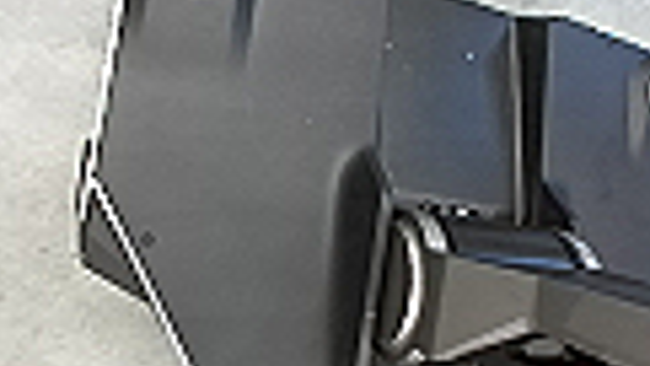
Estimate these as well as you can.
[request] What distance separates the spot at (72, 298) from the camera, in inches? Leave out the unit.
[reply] 27
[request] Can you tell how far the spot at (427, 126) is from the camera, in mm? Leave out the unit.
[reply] 503
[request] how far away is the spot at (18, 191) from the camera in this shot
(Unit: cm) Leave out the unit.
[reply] 66
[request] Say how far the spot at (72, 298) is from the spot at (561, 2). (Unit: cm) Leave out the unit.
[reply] 93
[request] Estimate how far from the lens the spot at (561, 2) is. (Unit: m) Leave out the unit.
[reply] 0.87
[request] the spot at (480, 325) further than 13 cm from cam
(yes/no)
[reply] yes
